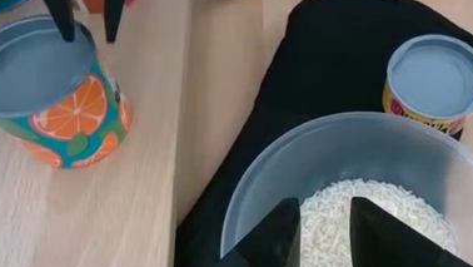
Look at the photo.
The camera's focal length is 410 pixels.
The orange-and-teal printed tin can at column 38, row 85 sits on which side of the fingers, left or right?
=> left
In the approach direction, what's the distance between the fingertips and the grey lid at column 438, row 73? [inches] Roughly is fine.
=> ~7 inches
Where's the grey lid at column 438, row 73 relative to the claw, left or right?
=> right
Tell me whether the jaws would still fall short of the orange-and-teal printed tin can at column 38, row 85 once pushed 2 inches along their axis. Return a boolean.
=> true
